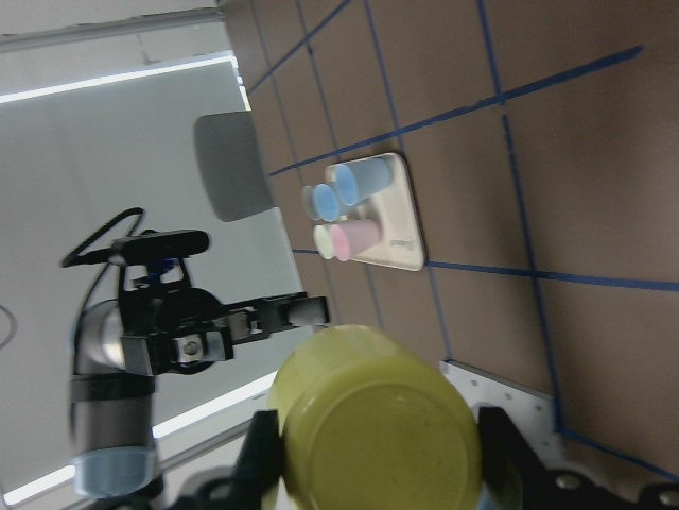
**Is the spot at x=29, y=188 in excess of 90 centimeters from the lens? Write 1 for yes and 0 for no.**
1

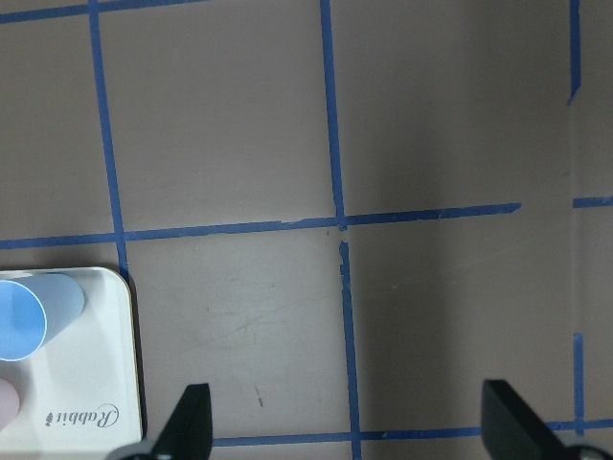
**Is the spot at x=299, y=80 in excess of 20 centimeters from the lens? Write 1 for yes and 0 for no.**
1

